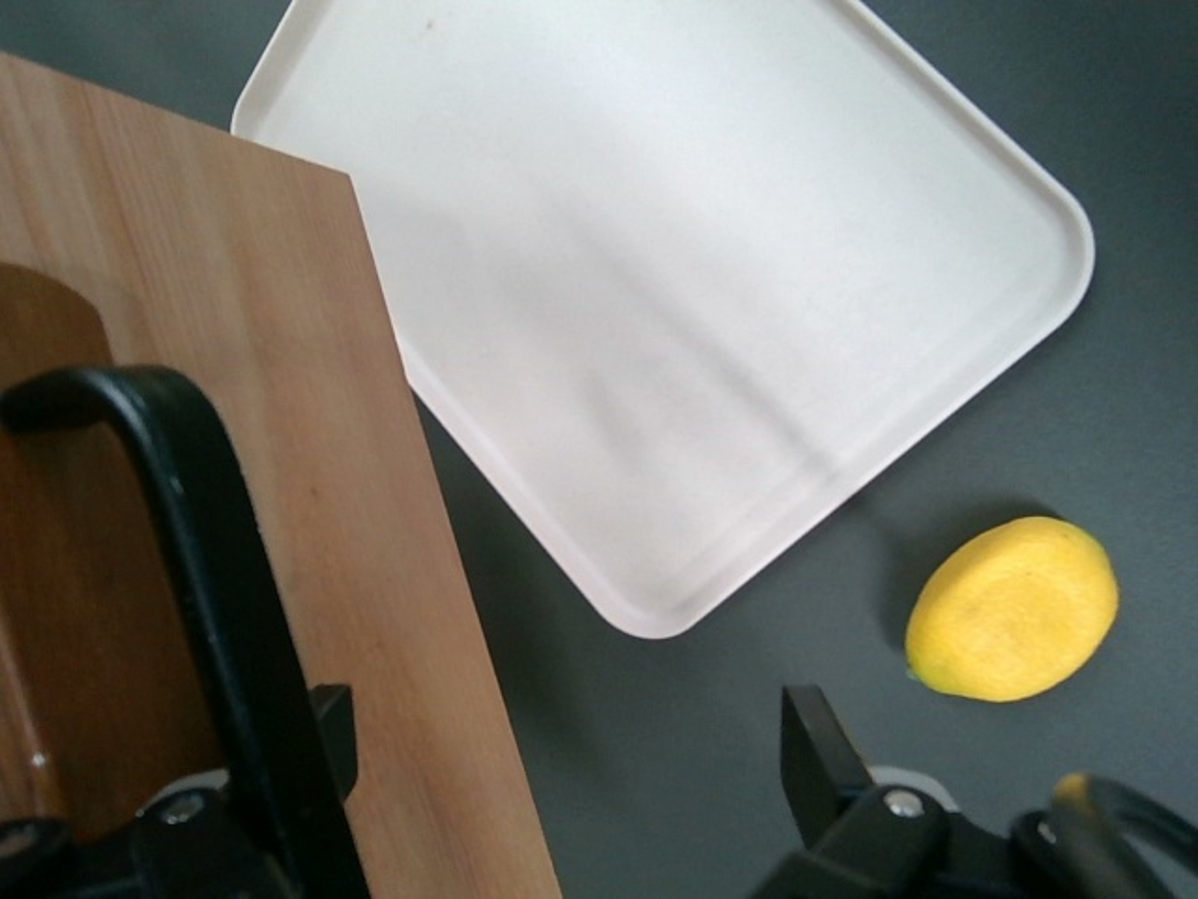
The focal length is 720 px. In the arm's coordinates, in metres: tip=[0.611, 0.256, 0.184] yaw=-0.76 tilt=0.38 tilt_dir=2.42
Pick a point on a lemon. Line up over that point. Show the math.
Lemon: pixel (1011, 609)
Where the gripper would land: (747, 504)
Gap right in the picture ~ 0.107 m
Gap up in the picture ~ -0.028 m
Picture right, in the arm's axes = (cos(yaw), sin(yaw)) = (cos(-0.76), sin(-0.76)) = (0.725, -0.689)
Picture up, in the arm's axes = (-sin(yaw), cos(yaw)) = (0.689, 0.725)
Move = gap right * picture right + gap up * picture up = 0.107 * (0.725, -0.689) + (-0.028) * (0.689, 0.725) = (0.058, -0.094) m
Target = tip + move = (0.611, 0.256) + (0.058, -0.094) = (0.669, 0.162) m
Length of the move = sqrt(0.058**2 + (-0.094)**2) = 0.110 m
Already lined up (within 0.02 m)? 0.110 >= 0.02, so no
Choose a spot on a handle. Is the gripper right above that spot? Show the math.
Handle: pixel (197, 544)
Where the gripper would land: (747, 504)
Gap right in the picture ~ -0.026 m
Gap up in the picture ~ 0.048 m, after correcting for the viewing angle (in raw pixels, the point is below the landing spot)
Picture right, in the arm's axes = (cos(yaw), sin(yaw)) = (cos(-0.76), sin(-0.76)) = (0.725, -0.689)
Picture up, in the arm's axes = (-sin(yaw), cos(yaw)) = (0.689, 0.725)
Move = gap right * picture right + gap up * picture up = -0.026 * (0.725, -0.689) + 0.048 * (0.689, 0.725) = (0.014, 0.053) m
Target = tip + move = (0.611, 0.256) + (0.014, 0.053) = (0.625, 0.309) m
Length of the move = sqrt(0.014**2 + 0.053**2) = 0.055 m
Lined up (within 0.02 m)? 0.055 >= 0.02, so no
